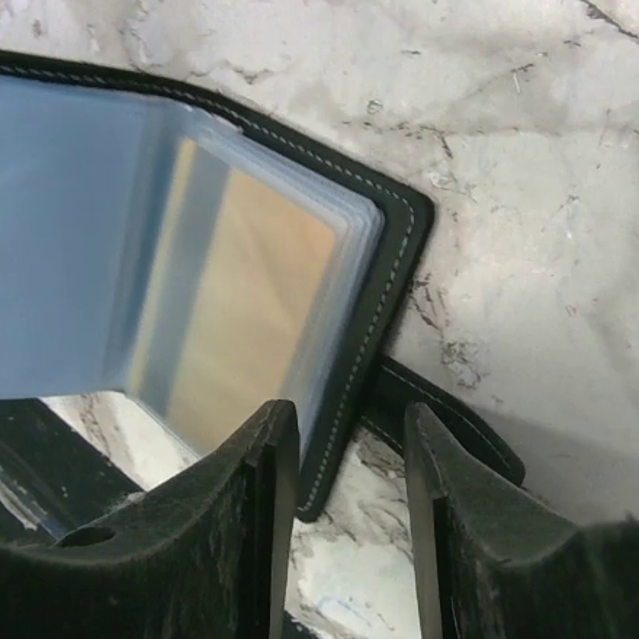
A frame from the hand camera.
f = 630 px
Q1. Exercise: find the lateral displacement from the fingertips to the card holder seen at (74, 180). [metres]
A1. left: 0.070 m

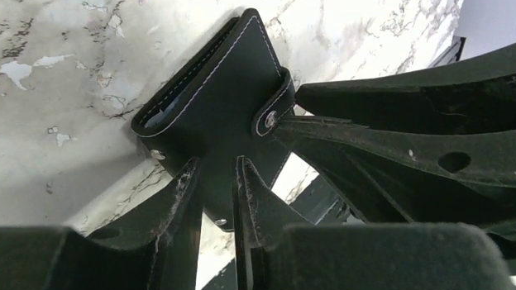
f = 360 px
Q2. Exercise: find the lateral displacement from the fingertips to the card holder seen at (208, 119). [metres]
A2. left: 0.005 m

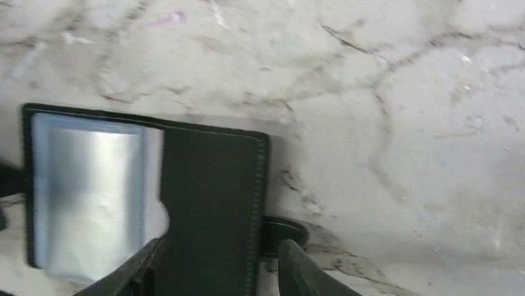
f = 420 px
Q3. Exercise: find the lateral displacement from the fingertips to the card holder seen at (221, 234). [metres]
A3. left: 0.004 m

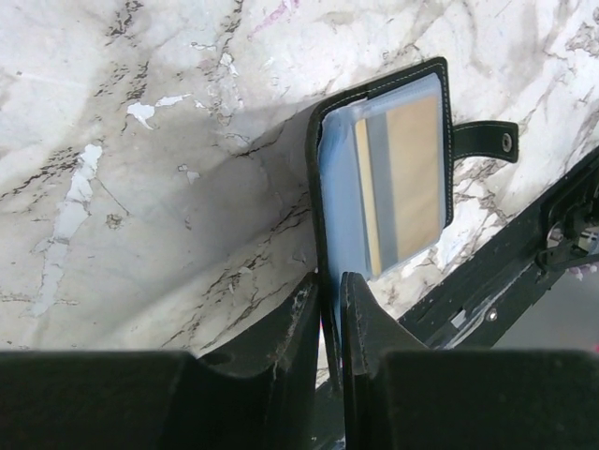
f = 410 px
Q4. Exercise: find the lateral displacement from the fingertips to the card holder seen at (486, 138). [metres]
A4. right: 0.081 m

